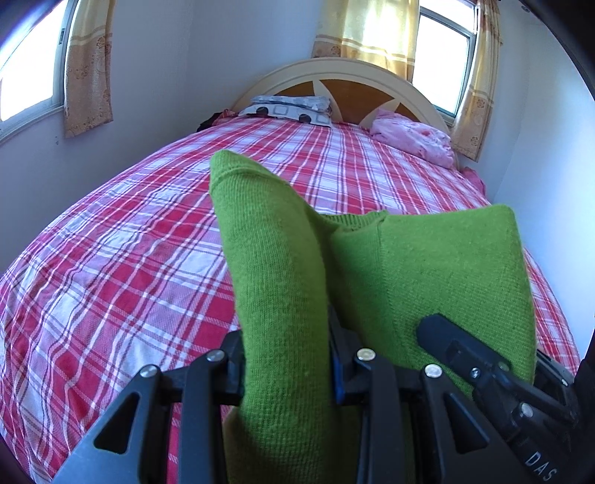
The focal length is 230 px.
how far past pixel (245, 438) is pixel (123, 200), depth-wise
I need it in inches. 13.7
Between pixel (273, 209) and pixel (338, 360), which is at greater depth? pixel (273, 209)
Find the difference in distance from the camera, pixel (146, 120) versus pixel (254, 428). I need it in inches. 43.3
